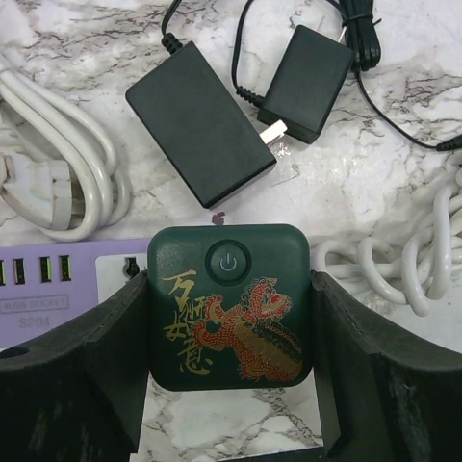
(1) Reading the picture as a north-up map, is the white plug @ <37, 188> further south than the purple power strip @ <12, 313>? Answer in JSON.
Solution: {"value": "no"}
(2) Laying a cloth over one half of the frame, right or left, which half leaves the white plug @ <37, 188> uncovered? Answer in JSON.
Solution: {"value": "right"}
